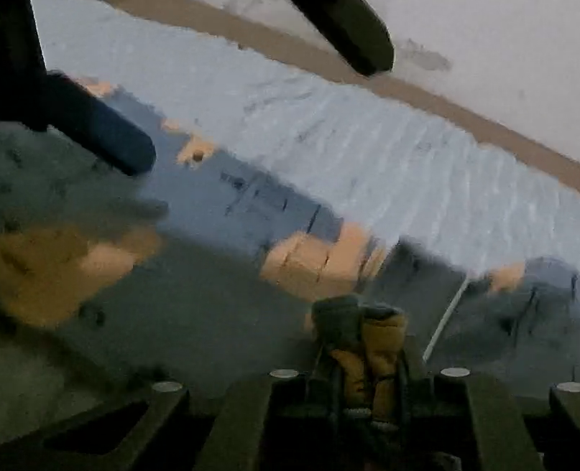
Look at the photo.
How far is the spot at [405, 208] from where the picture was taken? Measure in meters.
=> The depth is 0.374 m.
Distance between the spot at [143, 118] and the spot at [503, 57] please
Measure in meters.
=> 1.281 m or so.
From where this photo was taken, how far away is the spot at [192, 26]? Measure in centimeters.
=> Estimated at 113.2 cm.
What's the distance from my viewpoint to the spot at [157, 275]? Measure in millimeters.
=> About 191 mm.
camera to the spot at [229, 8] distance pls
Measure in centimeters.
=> It's 155.8 cm away.
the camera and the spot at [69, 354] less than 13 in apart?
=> Yes
